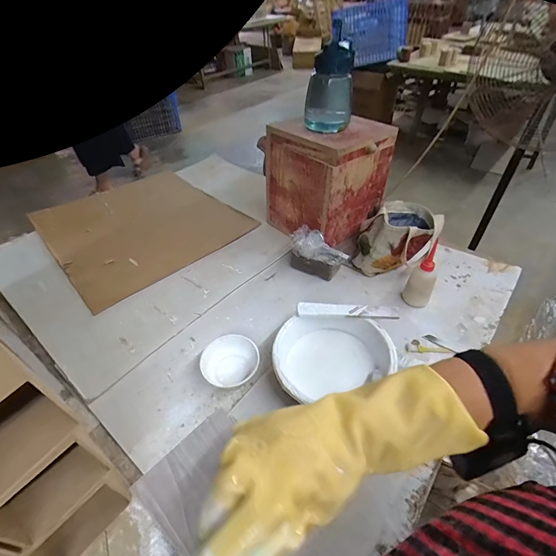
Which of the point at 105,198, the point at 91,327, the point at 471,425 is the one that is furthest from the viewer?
the point at 105,198

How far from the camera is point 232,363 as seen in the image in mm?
684

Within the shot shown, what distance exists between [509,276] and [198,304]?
818 mm

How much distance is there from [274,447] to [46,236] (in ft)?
3.924

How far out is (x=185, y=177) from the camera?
1377 mm

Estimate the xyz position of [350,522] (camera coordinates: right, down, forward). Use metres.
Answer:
(0.106, 0.360, 0.485)

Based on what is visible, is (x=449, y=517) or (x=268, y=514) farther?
(x=449, y=517)

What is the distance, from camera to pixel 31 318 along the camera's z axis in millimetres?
802

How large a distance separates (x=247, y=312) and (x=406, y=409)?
21.90 inches

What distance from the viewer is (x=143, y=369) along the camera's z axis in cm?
67.7

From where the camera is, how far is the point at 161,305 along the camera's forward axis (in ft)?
2.637

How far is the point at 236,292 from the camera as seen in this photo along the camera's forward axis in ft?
2.777

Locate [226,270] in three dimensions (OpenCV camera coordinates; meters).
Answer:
(-0.142, -0.021, 0.906)

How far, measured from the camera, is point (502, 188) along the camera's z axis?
1251 mm

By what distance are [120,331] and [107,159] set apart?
2077 mm

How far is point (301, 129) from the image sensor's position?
83.3 cm

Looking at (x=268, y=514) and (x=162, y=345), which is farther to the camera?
(x=162, y=345)

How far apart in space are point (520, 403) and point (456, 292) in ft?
2.072

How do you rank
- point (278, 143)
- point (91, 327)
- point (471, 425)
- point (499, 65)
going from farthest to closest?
point (499, 65) > point (278, 143) > point (91, 327) > point (471, 425)

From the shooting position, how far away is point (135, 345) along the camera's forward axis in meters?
0.727

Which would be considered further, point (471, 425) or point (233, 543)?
point (471, 425)

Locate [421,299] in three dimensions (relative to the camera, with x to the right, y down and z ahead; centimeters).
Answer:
(33.9, 5.0, 78.1)

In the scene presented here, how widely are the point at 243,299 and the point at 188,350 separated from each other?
19.0 cm
